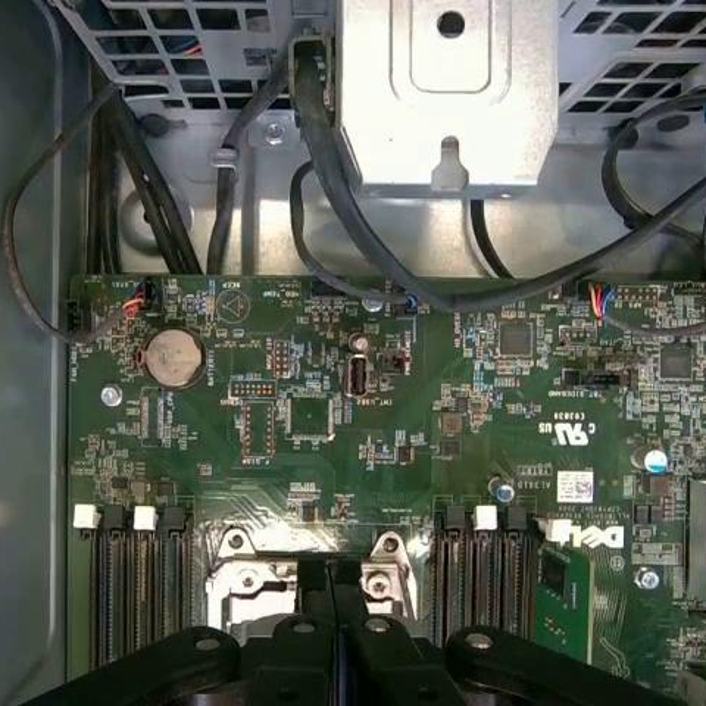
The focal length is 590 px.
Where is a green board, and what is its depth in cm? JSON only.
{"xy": [265, 447], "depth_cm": 21.2}
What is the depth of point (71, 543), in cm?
21.1
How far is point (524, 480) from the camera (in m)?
0.210
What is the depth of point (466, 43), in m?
0.129
